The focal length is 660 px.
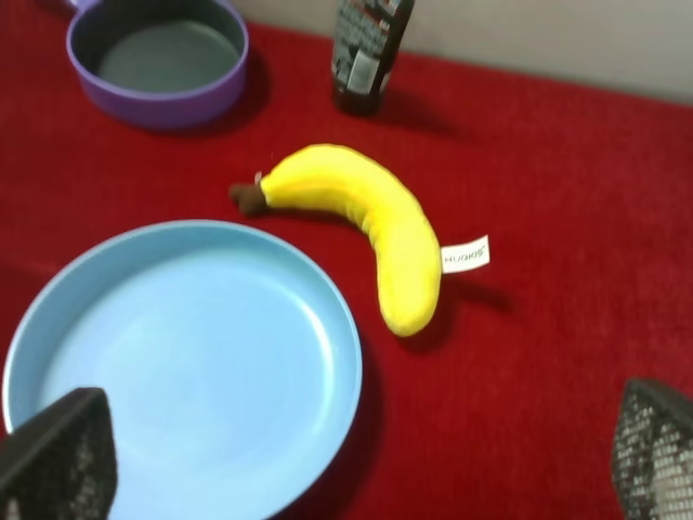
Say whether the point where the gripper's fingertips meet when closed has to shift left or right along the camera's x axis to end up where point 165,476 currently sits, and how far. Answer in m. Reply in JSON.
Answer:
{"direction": "left", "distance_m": 0.111}

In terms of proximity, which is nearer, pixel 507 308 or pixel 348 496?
pixel 348 496

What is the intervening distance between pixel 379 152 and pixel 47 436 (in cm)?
47.5

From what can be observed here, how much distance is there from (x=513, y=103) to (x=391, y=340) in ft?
0.913

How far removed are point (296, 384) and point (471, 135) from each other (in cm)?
28.1

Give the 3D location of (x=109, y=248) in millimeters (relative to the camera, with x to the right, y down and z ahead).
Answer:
(-156, -8, 433)

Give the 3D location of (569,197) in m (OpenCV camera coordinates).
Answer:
(0.184, -0.053, 0.556)

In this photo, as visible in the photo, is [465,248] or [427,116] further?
[427,116]

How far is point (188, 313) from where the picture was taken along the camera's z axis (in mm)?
449

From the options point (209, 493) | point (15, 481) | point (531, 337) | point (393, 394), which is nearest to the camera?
point (15, 481)

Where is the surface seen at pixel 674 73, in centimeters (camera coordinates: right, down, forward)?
(30.7, -17.8, 62.9)

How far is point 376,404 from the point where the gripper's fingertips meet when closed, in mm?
321

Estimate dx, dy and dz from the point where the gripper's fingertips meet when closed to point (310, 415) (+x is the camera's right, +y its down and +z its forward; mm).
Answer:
(-27, 68, 299)

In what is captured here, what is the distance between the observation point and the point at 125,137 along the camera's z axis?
1.732 ft

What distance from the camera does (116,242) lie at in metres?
0.434

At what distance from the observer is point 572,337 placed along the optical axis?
48.3 centimetres

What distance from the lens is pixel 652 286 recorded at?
0.517 meters

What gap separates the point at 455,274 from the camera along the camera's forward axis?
498 mm

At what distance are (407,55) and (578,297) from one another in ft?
0.923

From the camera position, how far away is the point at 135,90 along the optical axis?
0.556 m

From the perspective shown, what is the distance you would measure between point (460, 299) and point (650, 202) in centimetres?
20.5

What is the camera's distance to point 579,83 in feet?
2.128

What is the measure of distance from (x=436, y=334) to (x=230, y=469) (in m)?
0.168

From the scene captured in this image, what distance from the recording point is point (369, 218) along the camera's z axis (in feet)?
1.563

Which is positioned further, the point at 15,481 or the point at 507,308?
the point at 507,308

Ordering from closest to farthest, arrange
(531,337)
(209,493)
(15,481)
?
1. (15,481)
2. (209,493)
3. (531,337)

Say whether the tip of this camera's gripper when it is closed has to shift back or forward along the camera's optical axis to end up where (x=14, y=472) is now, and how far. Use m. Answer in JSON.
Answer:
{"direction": "back", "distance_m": 0.027}
